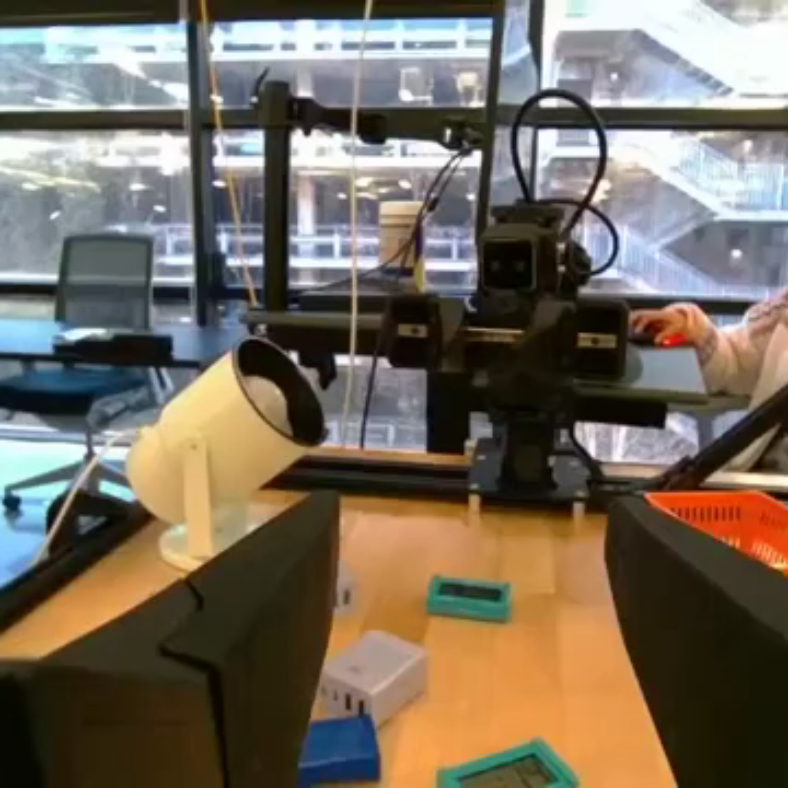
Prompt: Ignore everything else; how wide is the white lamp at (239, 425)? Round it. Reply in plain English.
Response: Maybe 4 inches.

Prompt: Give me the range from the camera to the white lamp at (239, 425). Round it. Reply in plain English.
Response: It's about 22 inches away.

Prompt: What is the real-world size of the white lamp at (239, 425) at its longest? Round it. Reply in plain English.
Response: I make the white lamp at (239, 425) about 7 inches.

